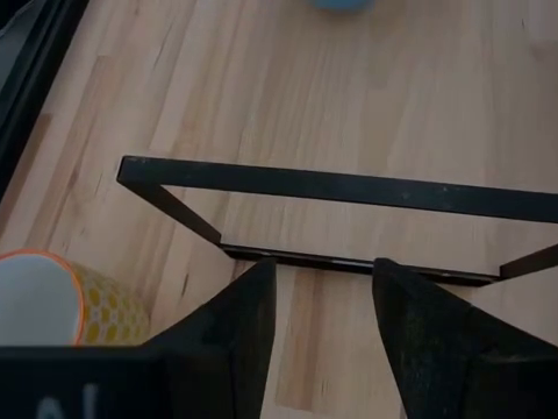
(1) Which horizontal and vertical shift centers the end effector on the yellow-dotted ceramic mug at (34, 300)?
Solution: Jog 174 millimetres left and 75 millimetres down.
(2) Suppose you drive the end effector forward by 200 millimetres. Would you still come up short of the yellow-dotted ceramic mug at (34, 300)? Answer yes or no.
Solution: no
